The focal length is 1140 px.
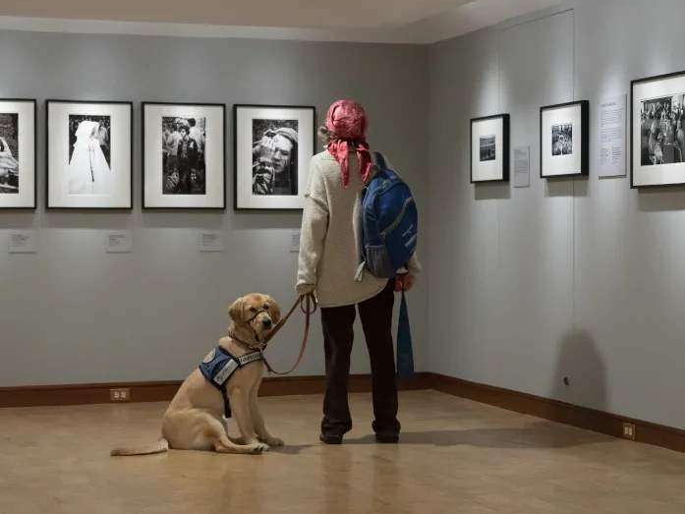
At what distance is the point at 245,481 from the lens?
559 cm

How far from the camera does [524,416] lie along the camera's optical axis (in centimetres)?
790

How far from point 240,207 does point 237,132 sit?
1.95 ft

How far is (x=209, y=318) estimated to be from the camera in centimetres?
896

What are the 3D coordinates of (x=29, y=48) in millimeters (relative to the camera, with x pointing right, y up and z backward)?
(-2345, 1563, -8538)

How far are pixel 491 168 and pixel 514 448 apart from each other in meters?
2.53

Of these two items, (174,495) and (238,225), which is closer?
(174,495)

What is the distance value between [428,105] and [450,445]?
3.63 metres

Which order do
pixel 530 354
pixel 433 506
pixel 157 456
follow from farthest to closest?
pixel 530 354
pixel 157 456
pixel 433 506

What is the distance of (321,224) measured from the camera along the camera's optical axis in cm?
659

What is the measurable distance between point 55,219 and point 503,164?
3.37m

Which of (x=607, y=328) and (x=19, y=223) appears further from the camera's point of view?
(x=19, y=223)

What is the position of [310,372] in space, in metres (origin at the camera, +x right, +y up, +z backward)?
(-0.26, -0.93, -9.17)

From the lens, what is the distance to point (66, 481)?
568 centimetres

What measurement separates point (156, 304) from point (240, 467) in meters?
3.13

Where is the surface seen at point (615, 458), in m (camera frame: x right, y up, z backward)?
(1.50, -1.11, -6.28)

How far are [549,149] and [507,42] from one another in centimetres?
107

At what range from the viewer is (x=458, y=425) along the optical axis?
7.52 m

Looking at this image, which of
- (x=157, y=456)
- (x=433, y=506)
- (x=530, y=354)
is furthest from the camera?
(x=530, y=354)

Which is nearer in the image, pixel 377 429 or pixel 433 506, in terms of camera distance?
pixel 433 506

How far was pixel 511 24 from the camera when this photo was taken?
8202 millimetres

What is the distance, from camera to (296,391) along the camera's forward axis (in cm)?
908

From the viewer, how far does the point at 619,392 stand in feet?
22.8
